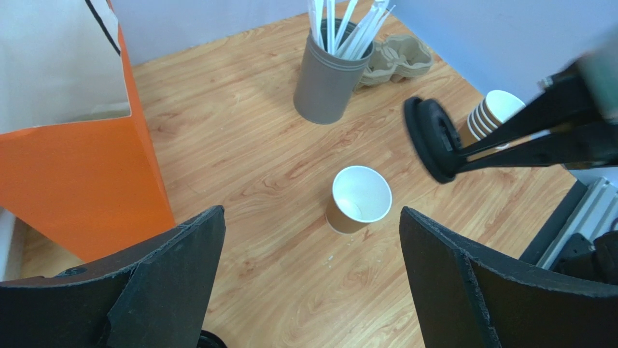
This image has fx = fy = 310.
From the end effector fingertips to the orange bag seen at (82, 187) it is 0.23 meters.
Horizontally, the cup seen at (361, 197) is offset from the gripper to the right.
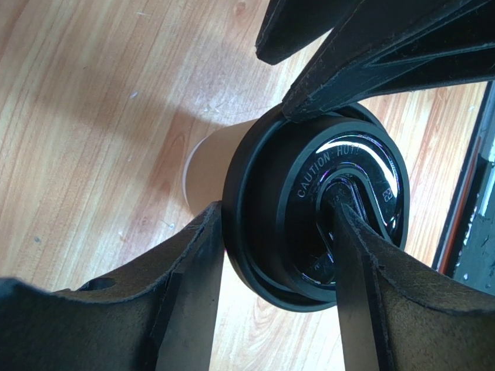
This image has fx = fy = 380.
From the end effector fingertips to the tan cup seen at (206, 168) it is 0.05 meters.
